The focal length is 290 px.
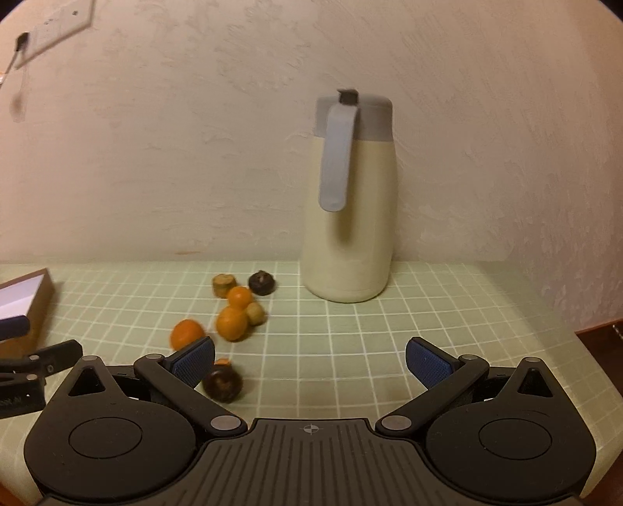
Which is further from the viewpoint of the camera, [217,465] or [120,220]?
[120,220]

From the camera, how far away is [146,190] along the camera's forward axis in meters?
0.444

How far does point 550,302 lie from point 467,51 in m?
0.658

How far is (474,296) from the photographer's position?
405 mm

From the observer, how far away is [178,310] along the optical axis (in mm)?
371

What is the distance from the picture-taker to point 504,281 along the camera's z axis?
0.444 meters

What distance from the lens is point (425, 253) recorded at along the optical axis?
515mm

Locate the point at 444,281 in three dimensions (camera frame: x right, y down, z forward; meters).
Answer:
(0.220, 0.022, 0.442)

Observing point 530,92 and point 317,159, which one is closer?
point 317,159

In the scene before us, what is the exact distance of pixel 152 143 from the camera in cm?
40.5

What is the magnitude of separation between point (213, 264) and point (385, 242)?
11.24 inches

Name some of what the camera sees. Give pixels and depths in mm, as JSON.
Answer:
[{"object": "oranges", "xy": [231, 322], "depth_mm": 312}]

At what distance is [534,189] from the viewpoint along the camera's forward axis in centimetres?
44.8

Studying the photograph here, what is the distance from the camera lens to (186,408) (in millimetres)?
62

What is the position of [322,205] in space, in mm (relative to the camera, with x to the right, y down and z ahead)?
(13, -63, 286)

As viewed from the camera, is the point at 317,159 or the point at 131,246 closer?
the point at 317,159

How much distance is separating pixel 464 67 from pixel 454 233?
30.6cm

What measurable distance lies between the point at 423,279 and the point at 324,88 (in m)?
0.336
